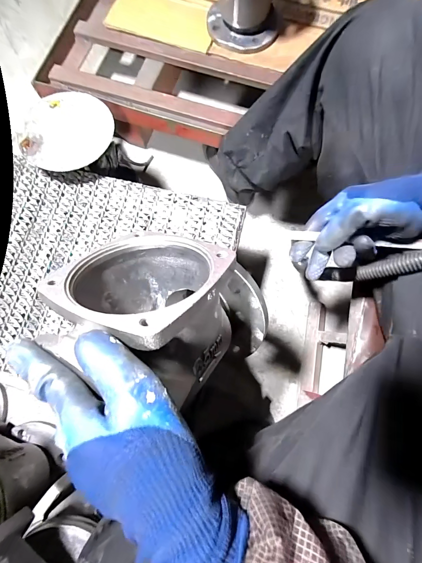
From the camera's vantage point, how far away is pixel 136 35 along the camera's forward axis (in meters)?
0.700

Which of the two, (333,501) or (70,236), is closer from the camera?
(333,501)

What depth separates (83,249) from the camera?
0.490 m

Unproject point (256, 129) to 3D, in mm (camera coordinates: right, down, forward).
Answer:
(78, -263, 484)

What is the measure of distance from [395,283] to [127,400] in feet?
1.085

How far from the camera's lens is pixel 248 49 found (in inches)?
27.16

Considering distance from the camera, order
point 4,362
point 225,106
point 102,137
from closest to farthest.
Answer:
point 4,362
point 102,137
point 225,106

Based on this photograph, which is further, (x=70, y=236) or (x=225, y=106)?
(x=225, y=106)

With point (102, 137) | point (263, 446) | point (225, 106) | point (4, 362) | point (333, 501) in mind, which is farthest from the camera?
point (225, 106)

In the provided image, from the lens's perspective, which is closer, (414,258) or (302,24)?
(414,258)

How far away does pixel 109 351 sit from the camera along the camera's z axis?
0.612 feet

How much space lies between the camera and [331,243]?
33.4 cm

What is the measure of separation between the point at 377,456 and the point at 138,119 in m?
0.731

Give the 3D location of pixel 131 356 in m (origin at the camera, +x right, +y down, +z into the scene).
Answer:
(-0.054, 0.051, 0.189)

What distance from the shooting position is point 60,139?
0.500 meters

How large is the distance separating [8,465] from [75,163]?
0.532 m

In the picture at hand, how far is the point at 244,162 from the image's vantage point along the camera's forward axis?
0.547 m

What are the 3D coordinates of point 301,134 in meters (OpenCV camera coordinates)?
(0.128, -0.206, 0.394)

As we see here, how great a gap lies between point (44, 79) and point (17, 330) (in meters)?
0.607

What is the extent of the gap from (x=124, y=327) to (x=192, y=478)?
0.104m

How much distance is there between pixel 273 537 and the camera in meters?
0.145

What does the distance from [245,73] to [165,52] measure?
0.203 m

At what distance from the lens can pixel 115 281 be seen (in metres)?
0.332
